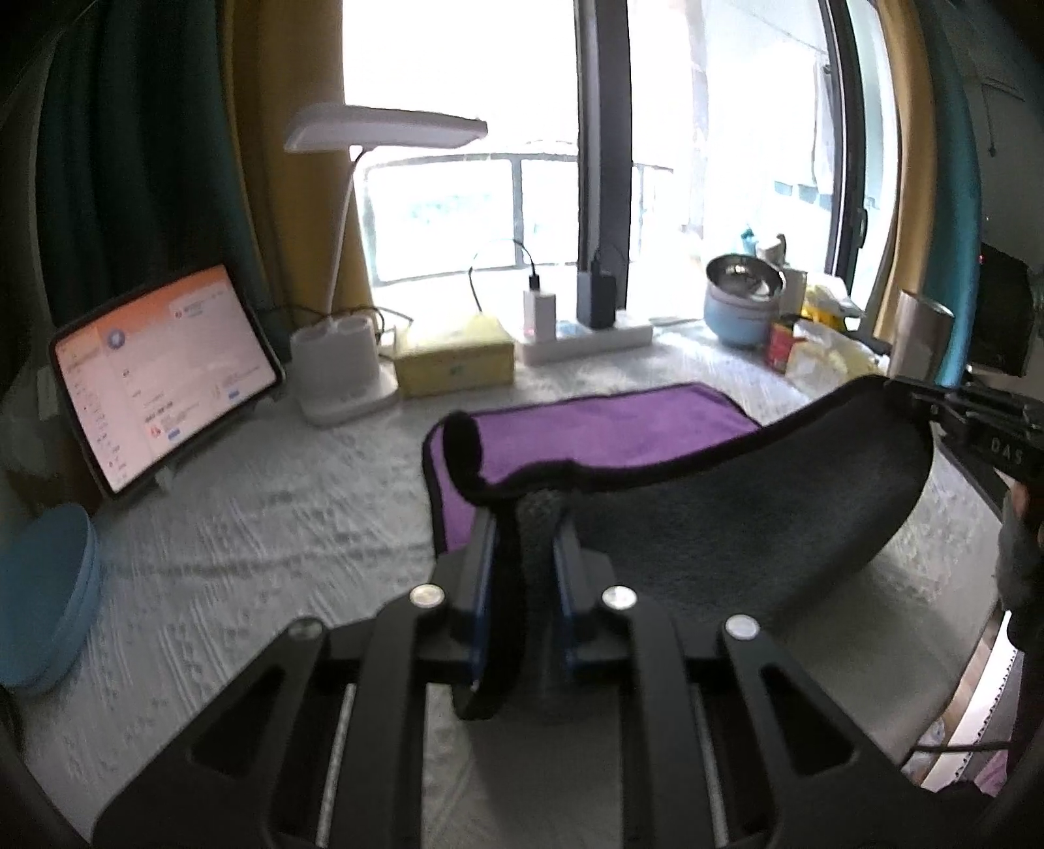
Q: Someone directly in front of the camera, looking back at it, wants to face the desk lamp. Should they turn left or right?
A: right
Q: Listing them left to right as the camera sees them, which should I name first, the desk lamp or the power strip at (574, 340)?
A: the desk lamp
